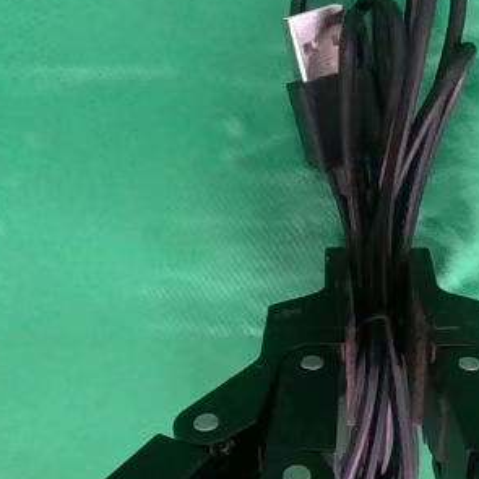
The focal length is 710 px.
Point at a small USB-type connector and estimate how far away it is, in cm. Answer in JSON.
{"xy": [315, 26], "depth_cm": 14.9}
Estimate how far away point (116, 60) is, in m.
0.153
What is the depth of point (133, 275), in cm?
17.2
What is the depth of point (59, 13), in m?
0.149
